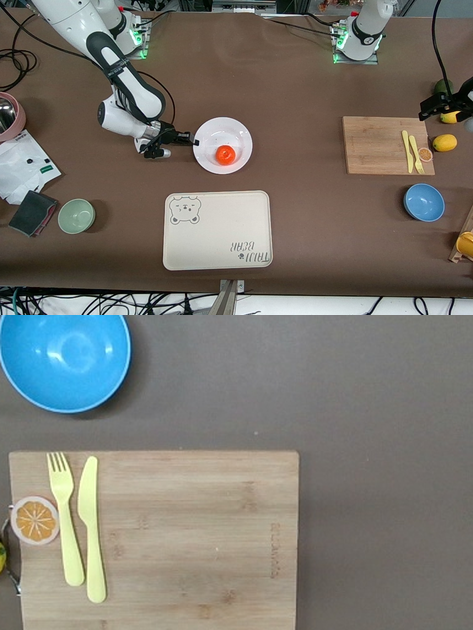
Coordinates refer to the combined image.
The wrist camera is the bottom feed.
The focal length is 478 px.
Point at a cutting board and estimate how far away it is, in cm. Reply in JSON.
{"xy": [157, 548], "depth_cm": 55.7}
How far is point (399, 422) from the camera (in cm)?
54.9
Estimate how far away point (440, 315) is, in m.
0.53
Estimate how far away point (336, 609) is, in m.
0.58
